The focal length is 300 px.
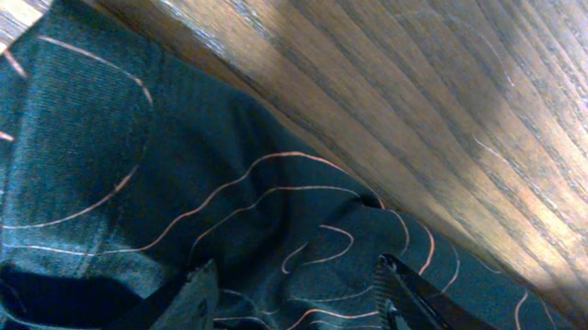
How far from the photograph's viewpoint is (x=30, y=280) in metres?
0.074

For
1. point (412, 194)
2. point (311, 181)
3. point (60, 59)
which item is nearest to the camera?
point (60, 59)

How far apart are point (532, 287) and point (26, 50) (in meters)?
0.197

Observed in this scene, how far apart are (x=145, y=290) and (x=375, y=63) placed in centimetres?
9.2

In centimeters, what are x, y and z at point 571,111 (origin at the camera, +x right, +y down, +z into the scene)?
(10.1, -2.0, 10.9)

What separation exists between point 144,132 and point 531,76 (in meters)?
0.123

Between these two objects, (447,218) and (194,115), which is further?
(447,218)

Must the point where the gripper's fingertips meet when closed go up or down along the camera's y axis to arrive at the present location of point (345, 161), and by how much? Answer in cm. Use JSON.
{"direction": "up", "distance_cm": 3.5}

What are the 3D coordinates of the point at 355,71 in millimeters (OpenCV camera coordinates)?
(17, -28, 89)

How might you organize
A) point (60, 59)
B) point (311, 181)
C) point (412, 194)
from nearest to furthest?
point (60, 59), point (311, 181), point (412, 194)

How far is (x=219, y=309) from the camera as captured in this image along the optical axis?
0.093 meters

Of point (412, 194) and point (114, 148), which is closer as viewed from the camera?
point (114, 148)

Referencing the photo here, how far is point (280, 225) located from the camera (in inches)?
3.42

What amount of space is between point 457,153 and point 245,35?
0.081m

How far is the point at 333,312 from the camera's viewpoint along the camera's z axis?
0.095m

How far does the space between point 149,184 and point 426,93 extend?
0.086 metres

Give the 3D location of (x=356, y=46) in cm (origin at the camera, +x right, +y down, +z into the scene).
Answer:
(1.8, -3.5, 8.6)

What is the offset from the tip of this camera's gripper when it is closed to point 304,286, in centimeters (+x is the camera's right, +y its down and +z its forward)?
(0.3, 0.4, -0.4)

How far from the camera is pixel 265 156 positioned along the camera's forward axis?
0.266 ft

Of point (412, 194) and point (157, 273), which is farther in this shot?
point (412, 194)

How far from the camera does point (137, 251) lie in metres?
0.076

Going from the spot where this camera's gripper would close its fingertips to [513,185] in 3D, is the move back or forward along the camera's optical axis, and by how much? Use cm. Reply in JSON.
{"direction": "forward", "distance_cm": 1.9}

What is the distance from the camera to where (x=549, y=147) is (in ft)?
0.367

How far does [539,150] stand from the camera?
0.366ft

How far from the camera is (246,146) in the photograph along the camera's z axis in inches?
3.13

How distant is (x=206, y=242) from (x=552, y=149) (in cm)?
12.9

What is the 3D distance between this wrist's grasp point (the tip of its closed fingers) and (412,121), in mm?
62
